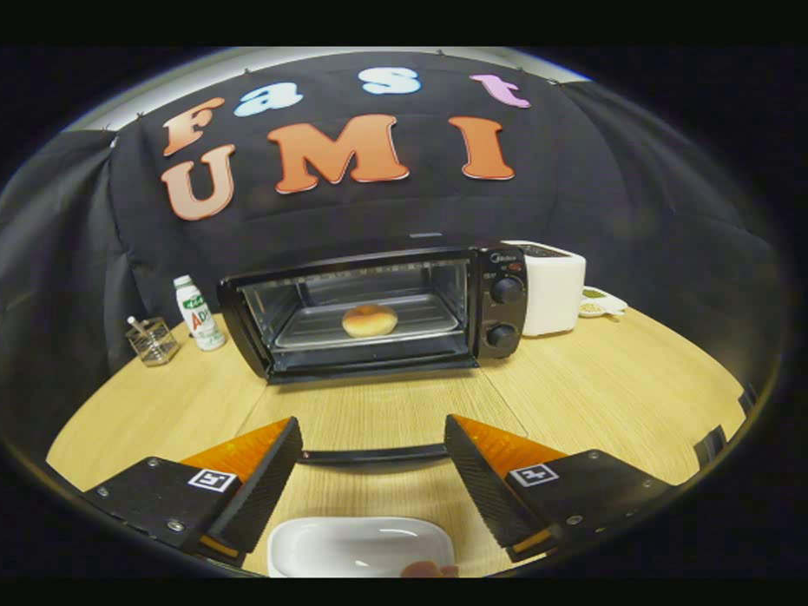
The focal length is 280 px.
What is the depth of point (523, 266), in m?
0.28
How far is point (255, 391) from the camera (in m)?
0.39
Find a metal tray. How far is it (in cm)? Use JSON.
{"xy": [320, 329], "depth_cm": 40.4}
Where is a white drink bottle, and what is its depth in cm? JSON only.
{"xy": [200, 313], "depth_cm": 49.1}
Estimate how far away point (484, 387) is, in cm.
32.5
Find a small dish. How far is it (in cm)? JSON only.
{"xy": [603, 302], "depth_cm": 45.8}
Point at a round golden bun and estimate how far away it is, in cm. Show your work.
Pixel: (370, 320)
Endpoints: (342, 323), (397, 318)
Span in pixels = sqrt((397 - 342)**2 + (323 - 318)**2) = 55 px
True span ~ 7.3 cm
Distance = focal length * true span / span in pixels = 280 * 7.3 / 55 = 37.2 cm
